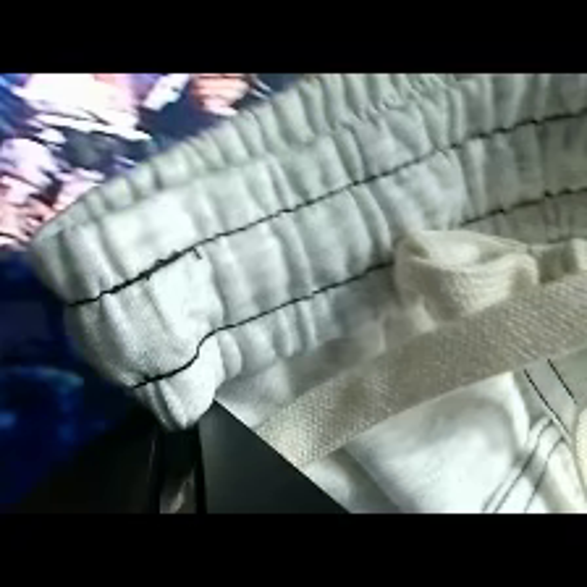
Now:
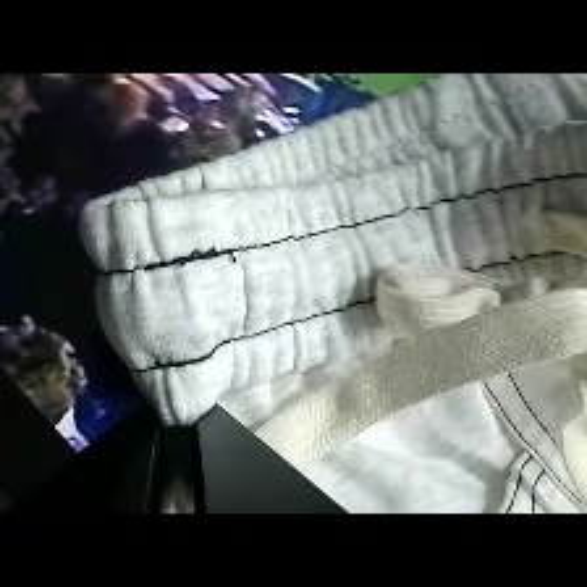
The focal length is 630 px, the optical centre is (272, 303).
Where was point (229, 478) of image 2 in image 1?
on the gripper
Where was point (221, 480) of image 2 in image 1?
on the gripper
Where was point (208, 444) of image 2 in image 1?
on the gripper
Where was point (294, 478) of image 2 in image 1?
on the gripper
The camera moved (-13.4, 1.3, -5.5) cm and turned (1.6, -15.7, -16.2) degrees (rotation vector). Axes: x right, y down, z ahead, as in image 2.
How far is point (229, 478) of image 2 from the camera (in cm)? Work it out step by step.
Match in image 1: it moves with the camera, so can't triangulate
Estimated depth ≈ 11.1 cm
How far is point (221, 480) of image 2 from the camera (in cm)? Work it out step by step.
Match in image 1: it moves with the camera, so can't triangulate
Estimated depth ≈ 11.0 cm
